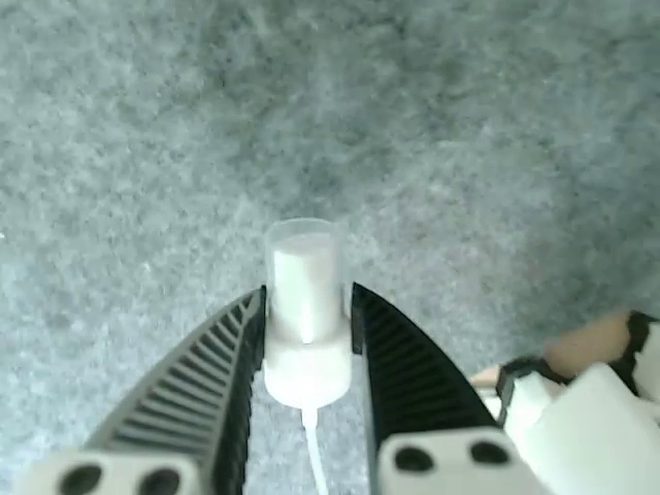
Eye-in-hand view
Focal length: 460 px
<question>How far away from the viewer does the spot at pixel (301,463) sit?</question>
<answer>Maybe 8.3 inches.</answer>
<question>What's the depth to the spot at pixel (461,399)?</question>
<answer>Maybe 3.5 inches.</answer>
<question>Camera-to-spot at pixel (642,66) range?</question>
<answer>Estimated at 5.7 inches.</answer>
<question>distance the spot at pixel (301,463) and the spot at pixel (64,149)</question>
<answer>I'd say 6.3 inches.</answer>
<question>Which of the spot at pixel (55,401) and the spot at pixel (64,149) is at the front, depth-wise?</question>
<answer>The spot at pixel (64,149) is in front.</answer>
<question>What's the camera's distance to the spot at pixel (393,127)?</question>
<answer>Close to 5.8 inches.</answer>
